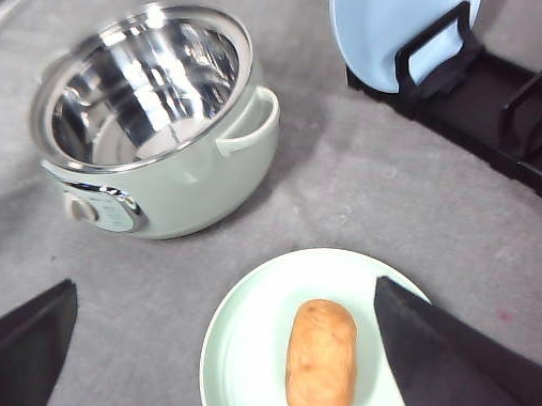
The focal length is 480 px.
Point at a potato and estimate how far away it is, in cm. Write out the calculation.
Pixel: (320, 360)
Opposite edges: (287, 358), (355, 360)
Size in pixels = √((355 - 287)² + (360 - 358)²) = 68 px
Real size ≈ 5.0 cm
Distance = focal length × real size / size in pixels = 480 × 5.0 / 68 = 35.3 cm
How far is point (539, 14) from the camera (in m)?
0.570
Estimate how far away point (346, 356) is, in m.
0.356
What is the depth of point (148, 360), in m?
0.448
